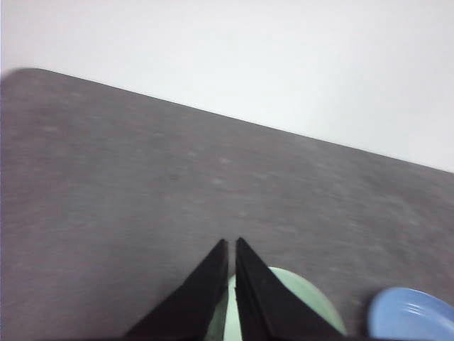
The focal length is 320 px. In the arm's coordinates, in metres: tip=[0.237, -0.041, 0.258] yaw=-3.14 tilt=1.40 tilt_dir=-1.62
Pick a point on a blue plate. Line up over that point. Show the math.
Blue plate: pixel (402, 312)
Spot straight below the gripper: below the image
Gap right in the image ≈ 0.321 m
Gap up in the image ≈ 0.197 m
Image right, in the arm's axes = (cos(yaw), sin(yaw)) = (cos(-3.14), sin(-3.14)) = (-1.000, -0.002)
Image up, in the arm's axes = (-sin(yaw), cos(yaw)) = (0.002, -1.000)
Move = gap right × image right + gap up × image up = 0.321 × (-1.000, -0.002) + 0.197 × (0.002, -1.000) = (-0.321, -0.198) m
Goal = tip + move = (0.237, -0.041) + (-0.321, -0.198) = (-0.084, -0.239) m
Length of the move = √((-0.321)² + (-0.198)²) = 0.377 m
Lined up before the move (within 0.02 m)? 0.377 ≥ 0.02, so no
